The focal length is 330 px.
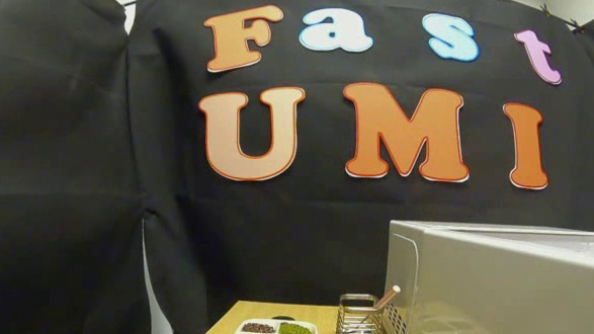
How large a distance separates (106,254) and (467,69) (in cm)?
129.6

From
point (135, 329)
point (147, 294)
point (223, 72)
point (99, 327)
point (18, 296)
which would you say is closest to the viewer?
point (18, 296)

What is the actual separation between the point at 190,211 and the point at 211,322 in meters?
0.474

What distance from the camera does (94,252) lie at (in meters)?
0.689

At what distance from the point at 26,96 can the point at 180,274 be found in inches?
31.56

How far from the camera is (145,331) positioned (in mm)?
821

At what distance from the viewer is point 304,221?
919 millimetres

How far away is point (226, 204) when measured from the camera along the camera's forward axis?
95.3 cm

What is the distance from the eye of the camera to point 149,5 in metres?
1.141

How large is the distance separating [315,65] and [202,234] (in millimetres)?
716

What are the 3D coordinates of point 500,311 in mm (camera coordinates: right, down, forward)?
(192, 129, 224)

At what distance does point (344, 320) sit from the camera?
0.536 m

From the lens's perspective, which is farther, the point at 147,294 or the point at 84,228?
the point at 147,294

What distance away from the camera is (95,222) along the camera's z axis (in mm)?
716

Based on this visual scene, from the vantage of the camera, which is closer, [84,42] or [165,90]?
[84,42]

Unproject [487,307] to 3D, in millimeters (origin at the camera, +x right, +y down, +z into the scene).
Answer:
(190, 134, 245)

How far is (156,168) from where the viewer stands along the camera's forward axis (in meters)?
1.004
